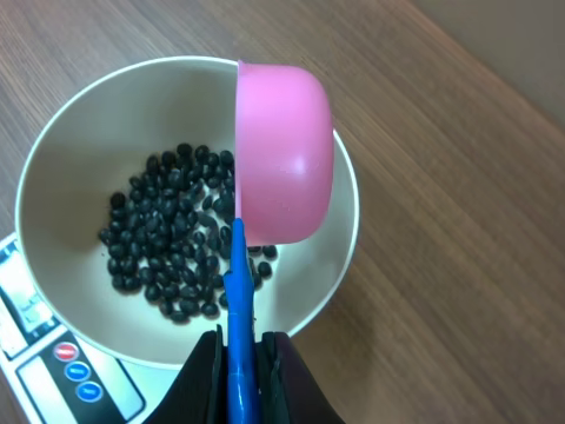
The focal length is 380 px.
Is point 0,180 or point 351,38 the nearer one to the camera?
point 0,180

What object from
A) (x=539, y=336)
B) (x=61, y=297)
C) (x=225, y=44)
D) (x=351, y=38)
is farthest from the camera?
(x=351, y=38)

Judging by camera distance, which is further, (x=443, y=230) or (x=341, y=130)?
(x=341, y=130)

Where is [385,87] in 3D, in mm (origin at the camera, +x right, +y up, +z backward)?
(94, 115, -362)

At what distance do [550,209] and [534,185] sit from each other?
0.023 m

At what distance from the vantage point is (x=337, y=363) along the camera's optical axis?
0.266 metres

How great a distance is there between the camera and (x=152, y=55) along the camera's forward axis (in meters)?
0.337

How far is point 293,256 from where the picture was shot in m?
0.240

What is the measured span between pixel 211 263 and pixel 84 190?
8.8 cm

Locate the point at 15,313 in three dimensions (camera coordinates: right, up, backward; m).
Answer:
(-0.171, -0.065, -0.229)

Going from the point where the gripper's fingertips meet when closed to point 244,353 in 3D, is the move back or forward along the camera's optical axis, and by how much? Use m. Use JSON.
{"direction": "back", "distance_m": 0.017}

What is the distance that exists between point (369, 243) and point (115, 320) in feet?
0.627

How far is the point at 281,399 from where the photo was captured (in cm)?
6.4

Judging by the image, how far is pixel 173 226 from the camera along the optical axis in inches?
9.32

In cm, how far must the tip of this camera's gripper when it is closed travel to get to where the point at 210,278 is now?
13.8

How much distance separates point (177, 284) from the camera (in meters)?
0.226

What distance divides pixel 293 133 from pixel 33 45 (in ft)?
1.065

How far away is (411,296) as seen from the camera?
292mm

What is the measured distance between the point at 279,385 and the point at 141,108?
8.07 inches

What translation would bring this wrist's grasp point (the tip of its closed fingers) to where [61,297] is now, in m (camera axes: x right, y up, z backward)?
(-0.094, -0.005, -0.074)

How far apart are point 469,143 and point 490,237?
87 mm

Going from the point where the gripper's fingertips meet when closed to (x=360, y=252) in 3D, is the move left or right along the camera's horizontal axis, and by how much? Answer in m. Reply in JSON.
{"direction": "right", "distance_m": 0.068}

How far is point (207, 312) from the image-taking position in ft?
0.725

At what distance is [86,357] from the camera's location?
223 millimetres

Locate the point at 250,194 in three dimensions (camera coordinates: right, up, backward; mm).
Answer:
(-11, 6, -131)

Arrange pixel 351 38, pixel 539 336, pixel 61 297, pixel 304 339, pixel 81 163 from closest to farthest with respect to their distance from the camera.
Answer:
pixel 61 297 → pixel 81 163 → pixel 304 339 → pixel 539 336 → pixel 351 38
